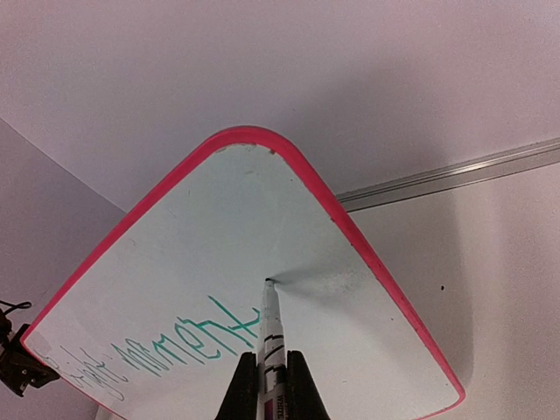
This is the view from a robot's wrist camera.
Which object lies further away from the lens, the surface at (x=312, y=234) or the surface at (x=207, y=73)? Answer: The surface at (x=207, y=73).
depth from camera for the surface at (x=220, y=111)
Use millimeters. Answer: 440 millimeters.
Next: depth of the surface at (x=483, y=408) minus depth of the surface at (x=143, y=266). Use millimeters. Answer: 45 millimeters.
If I'm looking through this camera, how far away is the surface at (x=80, y=403)? Use millimeters. Answer: 602 millimeters.
